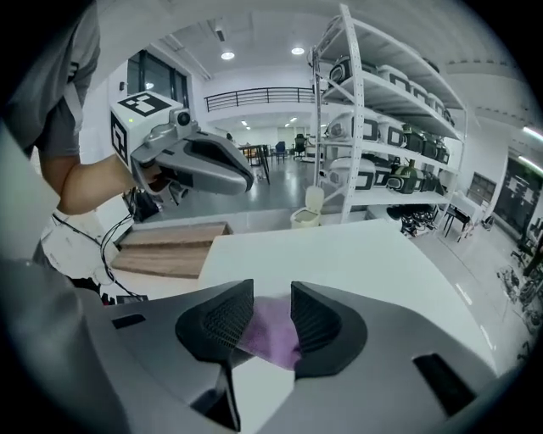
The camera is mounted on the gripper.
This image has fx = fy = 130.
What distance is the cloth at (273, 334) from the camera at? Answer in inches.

6.0

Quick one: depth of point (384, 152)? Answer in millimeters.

594

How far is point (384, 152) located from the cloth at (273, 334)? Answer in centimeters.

100.8

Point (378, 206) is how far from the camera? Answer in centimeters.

116.5

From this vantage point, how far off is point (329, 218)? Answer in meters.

1.446

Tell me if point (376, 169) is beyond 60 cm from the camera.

Yes.

